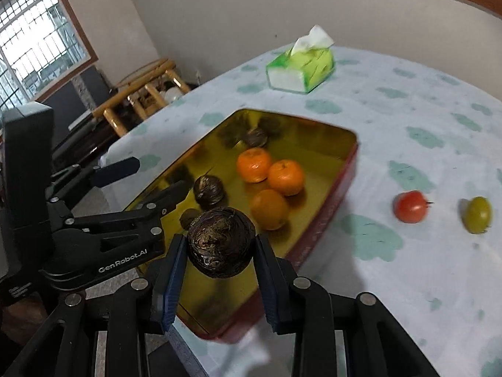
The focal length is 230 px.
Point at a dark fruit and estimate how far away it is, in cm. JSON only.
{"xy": [221, 243], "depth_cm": 10.6}
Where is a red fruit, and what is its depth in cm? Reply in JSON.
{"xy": [411, 206], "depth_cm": 15.1}
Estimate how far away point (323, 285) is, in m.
0.162
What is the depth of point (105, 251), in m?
0.118
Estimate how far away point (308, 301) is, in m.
0.063
